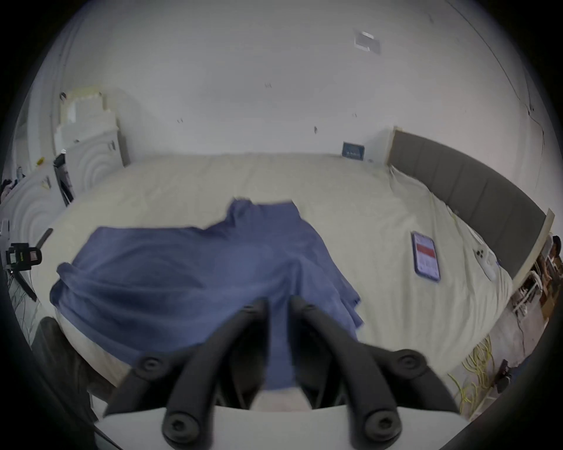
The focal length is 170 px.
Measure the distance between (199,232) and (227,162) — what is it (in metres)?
0.56

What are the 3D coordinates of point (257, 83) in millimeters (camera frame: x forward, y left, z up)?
(817, 160, 915)

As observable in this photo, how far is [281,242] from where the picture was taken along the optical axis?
1.098ft

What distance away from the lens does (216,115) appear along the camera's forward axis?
0.92 m

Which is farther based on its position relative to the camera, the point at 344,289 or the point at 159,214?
the point at 159,214

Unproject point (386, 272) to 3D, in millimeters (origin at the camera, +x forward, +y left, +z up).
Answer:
(295, -218, -97)

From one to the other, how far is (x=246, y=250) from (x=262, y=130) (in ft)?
3.24

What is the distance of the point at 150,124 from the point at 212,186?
3.553 feet

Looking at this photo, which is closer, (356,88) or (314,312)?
(314,312)

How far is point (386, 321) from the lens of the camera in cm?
21.2

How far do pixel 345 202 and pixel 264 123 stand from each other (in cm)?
84.5

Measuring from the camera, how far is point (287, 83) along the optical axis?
0.82m

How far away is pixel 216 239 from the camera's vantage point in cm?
32.9

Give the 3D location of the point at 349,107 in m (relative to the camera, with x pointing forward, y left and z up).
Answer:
(0.908, -0.471, 0.823)

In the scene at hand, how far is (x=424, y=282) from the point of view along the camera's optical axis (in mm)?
269

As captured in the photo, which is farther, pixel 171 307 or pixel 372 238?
pixel 372 238

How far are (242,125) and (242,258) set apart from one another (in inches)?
40.46

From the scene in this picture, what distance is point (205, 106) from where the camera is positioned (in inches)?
34.46

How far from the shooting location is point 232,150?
3.544 ft

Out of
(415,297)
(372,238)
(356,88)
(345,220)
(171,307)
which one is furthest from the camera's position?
(356,88)

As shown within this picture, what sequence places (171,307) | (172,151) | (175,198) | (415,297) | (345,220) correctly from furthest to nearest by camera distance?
(172,151) → (175,198) → (345,220) → (415,297) → (171,307)

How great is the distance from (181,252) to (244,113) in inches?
40.38

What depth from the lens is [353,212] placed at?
17.95 inches
